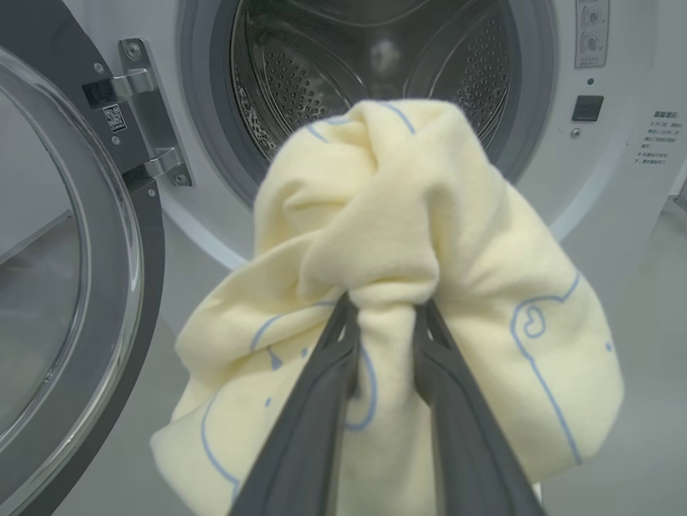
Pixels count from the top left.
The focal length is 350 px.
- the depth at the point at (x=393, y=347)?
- 8.5 centimetres
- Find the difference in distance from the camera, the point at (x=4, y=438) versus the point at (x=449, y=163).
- 15.3 centimetres
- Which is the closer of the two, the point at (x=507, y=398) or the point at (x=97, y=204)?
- The point at (x=507, y=398)
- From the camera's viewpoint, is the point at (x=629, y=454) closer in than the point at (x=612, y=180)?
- No
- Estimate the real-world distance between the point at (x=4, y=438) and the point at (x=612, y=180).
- 49.4 centimetres
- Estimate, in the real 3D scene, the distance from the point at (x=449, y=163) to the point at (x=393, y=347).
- 4.7 centimetres
